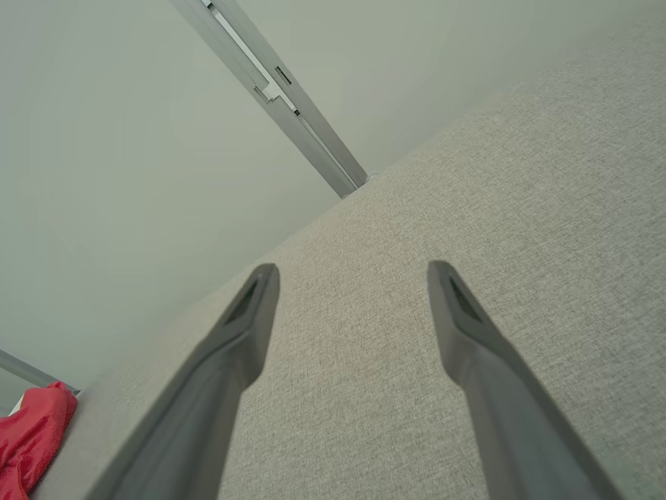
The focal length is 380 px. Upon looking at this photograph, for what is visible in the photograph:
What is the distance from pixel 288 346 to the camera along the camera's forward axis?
309mm

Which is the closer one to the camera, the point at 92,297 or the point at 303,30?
the point at 303,30

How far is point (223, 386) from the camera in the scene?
72 mm

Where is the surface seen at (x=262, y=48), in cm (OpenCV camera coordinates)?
(-11.8, -33.8, 62.2)

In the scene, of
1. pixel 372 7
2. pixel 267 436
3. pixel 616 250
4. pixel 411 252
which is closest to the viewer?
pixel 616 250

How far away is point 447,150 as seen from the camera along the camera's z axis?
14.88 inches

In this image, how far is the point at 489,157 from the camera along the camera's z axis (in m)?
0.316

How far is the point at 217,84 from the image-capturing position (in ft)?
2.121

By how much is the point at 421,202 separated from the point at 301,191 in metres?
0.464

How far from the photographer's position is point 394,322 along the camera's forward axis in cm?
25.7

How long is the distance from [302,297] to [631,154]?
0.268 m

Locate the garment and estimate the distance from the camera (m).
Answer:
(6, 457), 0.474 m

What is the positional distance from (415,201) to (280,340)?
172 millimetres

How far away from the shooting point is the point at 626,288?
0.180 m

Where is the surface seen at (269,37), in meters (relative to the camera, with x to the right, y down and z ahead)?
(-0.105, -0.353, 0.615)

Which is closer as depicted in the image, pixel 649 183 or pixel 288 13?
pixel 649 183

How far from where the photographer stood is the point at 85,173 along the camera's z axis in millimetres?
727

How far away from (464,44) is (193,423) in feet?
2.378
